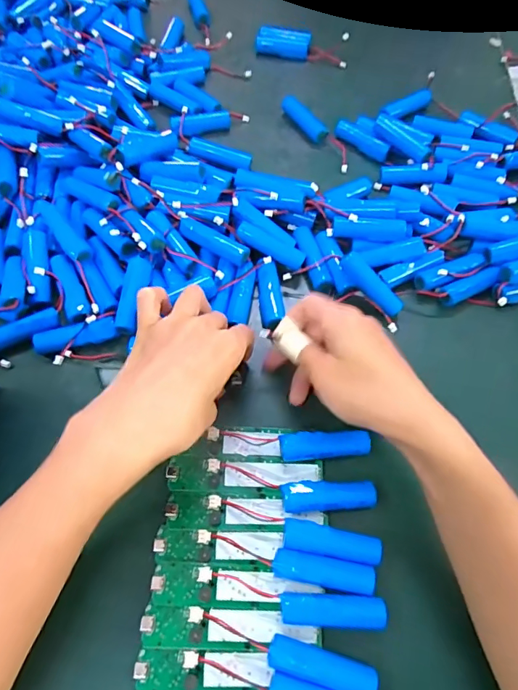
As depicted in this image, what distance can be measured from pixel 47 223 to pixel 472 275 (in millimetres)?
394

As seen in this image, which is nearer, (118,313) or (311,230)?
(118,313)

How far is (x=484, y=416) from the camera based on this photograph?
37.0 cm

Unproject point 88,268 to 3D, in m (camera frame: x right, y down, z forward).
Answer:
(-0.153, -0.069, 0.410)

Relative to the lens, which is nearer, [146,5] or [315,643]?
[315,643]

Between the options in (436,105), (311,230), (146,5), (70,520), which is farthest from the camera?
(146,5)

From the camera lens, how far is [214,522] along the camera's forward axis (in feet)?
1.07

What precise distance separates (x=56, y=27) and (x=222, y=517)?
1.903 ft

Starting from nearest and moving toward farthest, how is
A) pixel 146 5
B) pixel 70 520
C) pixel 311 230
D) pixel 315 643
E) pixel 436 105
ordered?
pixel 70 520, pixel 315 643, pixel 311 230, pixel 436 105, pixel 146 5

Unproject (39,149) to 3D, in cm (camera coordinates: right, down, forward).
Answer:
(-21.0, -18.7, 43.7)

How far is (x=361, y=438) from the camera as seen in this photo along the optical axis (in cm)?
34.4

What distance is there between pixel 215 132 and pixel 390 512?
433mm

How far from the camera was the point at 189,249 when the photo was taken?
41.4 cm

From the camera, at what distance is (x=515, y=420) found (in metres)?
0.36

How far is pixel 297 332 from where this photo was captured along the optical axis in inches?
13.76

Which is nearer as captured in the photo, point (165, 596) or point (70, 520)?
point (70, 520)

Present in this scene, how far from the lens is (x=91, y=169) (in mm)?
478

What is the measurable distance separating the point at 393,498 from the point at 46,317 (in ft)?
1.03

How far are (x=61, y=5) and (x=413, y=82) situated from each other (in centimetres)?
45.6

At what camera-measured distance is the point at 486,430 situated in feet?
1.20

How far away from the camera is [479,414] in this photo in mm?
371

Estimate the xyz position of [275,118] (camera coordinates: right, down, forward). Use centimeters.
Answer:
(1.9, -26.4, 53.1)

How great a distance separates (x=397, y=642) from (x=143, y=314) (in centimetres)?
27.8
